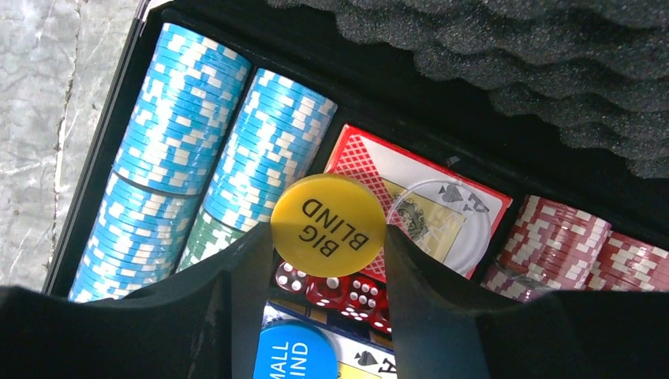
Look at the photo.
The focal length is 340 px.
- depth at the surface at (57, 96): 185 mm
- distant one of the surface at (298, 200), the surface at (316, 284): the surface at (316, 284)
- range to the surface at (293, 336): 168 mm
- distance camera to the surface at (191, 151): 150 mm
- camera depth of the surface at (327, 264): 148 mm
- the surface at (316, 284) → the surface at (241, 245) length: 76 mm
